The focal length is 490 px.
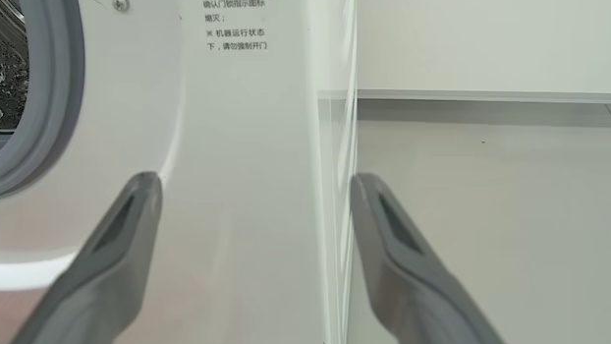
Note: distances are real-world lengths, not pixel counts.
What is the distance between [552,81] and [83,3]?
0.80m

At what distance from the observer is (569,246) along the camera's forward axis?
0.69 meters

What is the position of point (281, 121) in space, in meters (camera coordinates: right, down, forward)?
(-0.013, -0.026, 0.245)

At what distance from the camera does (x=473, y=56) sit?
0.83 metres

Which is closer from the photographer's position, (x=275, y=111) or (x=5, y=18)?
(x=275, y=111)

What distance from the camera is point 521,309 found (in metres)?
0.61

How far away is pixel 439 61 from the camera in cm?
84.3

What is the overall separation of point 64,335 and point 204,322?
0.990 ft

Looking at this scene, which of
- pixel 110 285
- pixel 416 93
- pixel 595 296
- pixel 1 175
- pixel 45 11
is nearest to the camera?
pixel 110 285

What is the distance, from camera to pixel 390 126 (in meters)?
0.96

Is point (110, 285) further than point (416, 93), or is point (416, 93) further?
point (416, 93)

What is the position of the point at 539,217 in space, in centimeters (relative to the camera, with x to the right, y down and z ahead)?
(33.0, 6.4, 73.8)

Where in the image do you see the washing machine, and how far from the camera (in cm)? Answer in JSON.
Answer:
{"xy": [238, 114], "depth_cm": 24.5}

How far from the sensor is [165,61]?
0.821 feet

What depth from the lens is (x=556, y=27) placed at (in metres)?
0.79

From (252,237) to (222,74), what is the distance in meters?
0.11

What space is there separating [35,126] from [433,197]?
0.63 m

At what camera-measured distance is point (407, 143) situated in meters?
0.91
